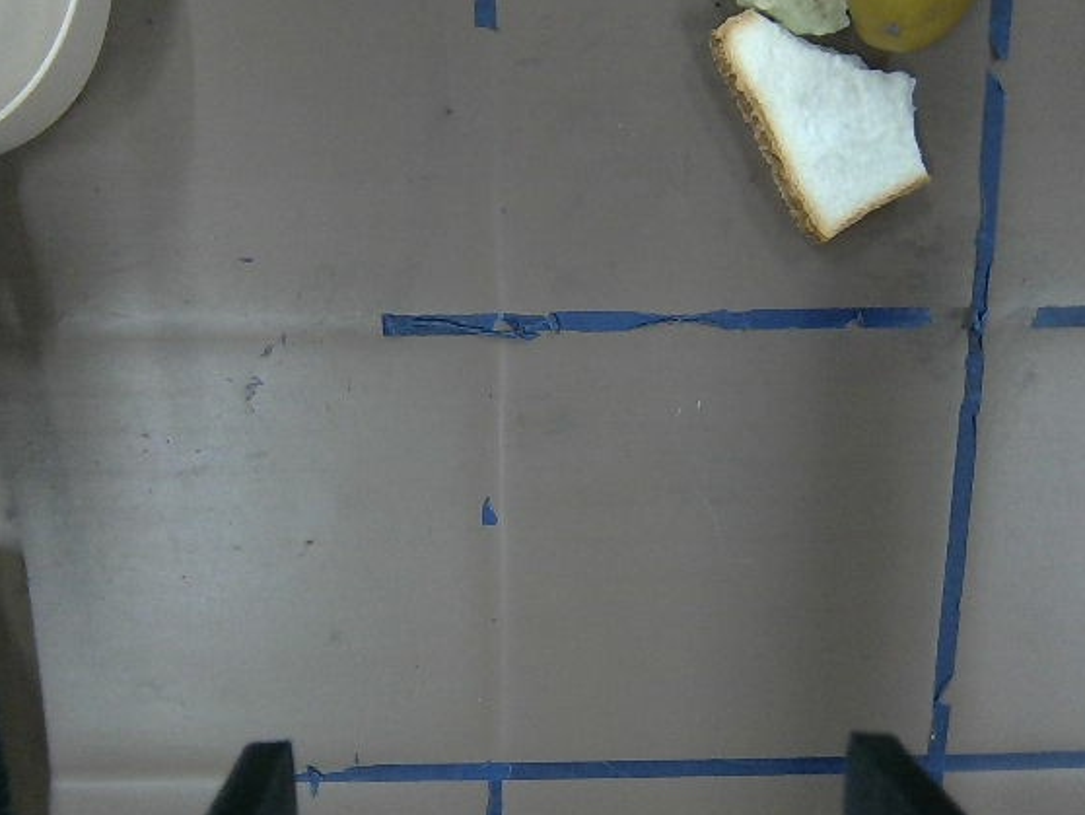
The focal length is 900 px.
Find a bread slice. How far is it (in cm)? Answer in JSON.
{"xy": [829, 119], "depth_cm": 40.9}
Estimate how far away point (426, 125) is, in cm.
42.3
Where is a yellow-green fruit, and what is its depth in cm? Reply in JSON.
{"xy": [903, 4], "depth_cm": 36.7}
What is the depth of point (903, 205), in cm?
43.2
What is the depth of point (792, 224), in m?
0.434
